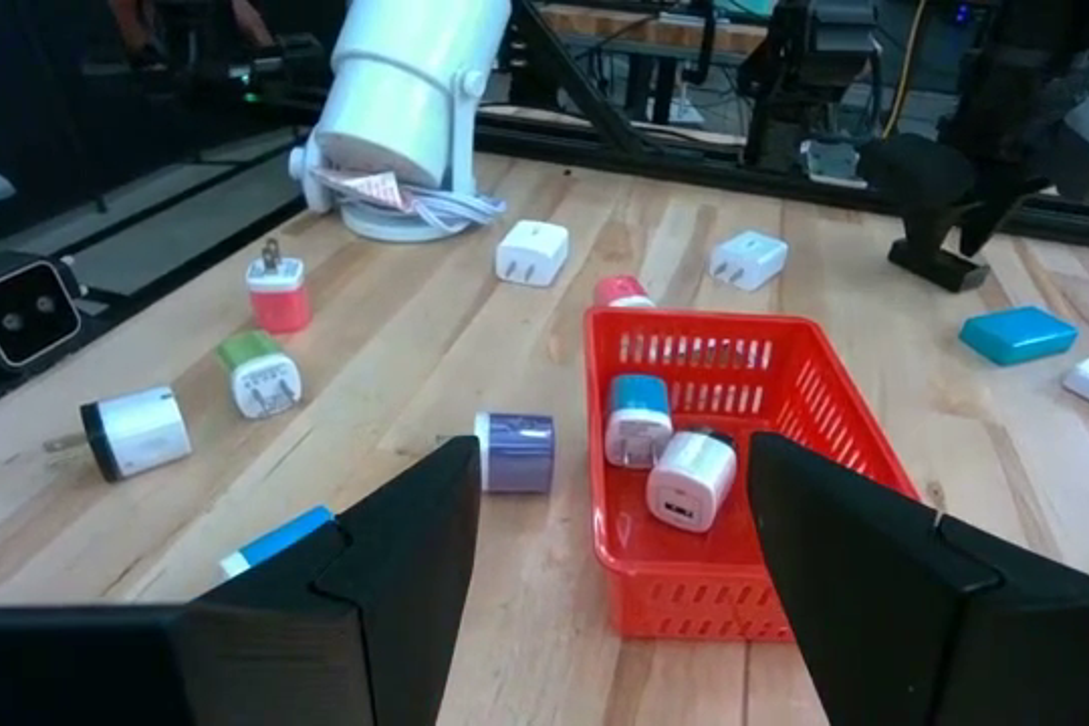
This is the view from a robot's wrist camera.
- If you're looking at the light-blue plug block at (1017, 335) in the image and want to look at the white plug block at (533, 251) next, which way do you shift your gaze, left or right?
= left
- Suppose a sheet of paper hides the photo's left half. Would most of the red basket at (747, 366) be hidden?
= no
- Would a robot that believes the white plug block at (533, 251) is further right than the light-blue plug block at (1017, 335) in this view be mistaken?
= yes
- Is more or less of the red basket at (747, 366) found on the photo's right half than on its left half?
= more
